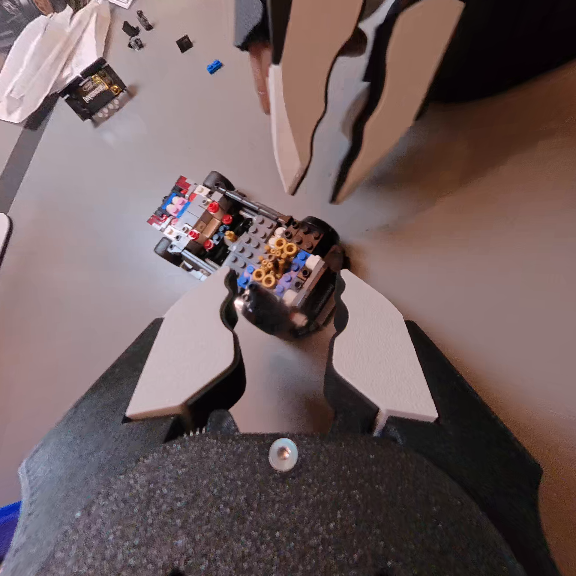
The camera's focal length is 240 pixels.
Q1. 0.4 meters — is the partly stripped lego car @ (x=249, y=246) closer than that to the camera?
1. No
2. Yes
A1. 2

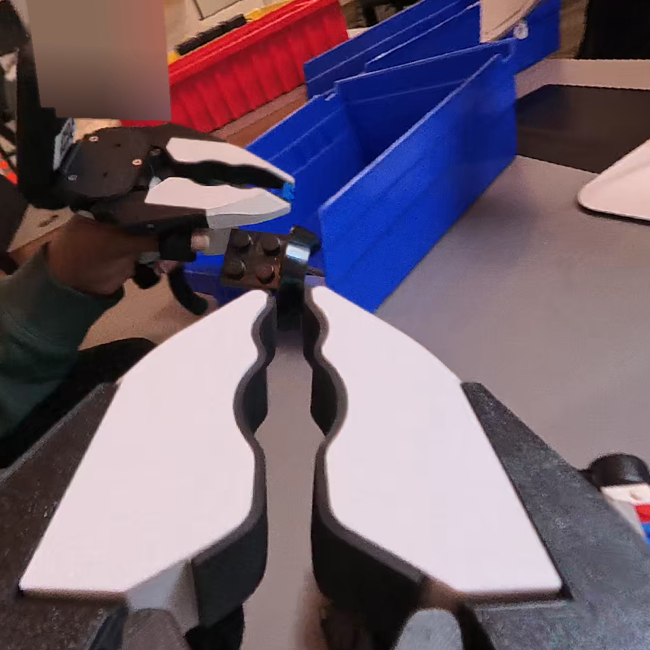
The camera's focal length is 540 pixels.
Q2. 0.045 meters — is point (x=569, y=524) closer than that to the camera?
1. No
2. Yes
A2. 1

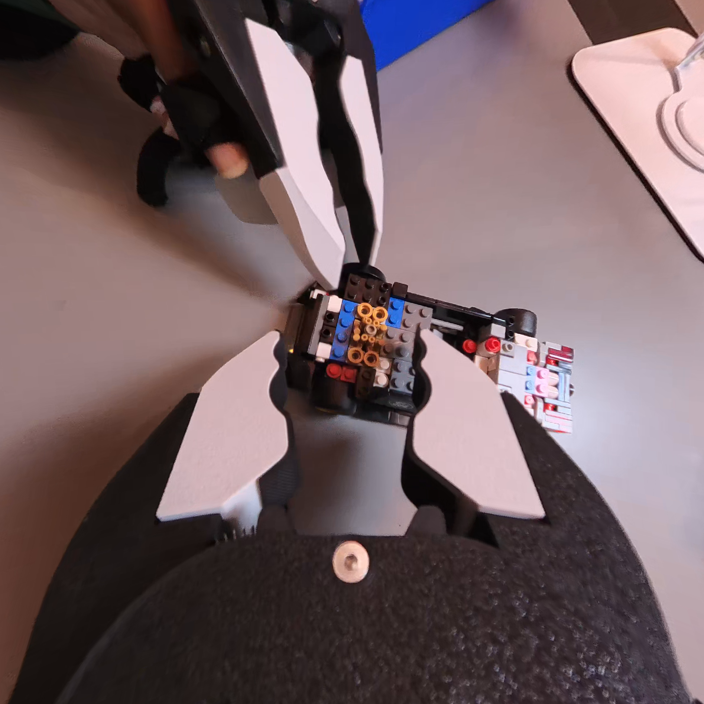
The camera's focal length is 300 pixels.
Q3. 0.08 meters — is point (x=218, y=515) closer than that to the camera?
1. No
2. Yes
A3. 2

